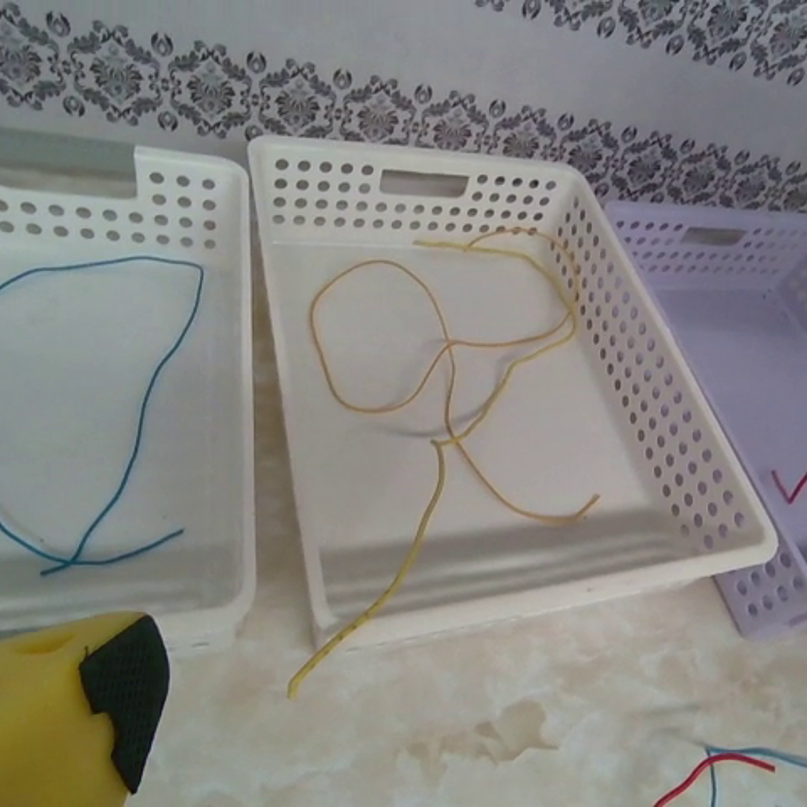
Distance from the claw tips to the white basket at (x=58, y=357) is estimated at fifteen inches.
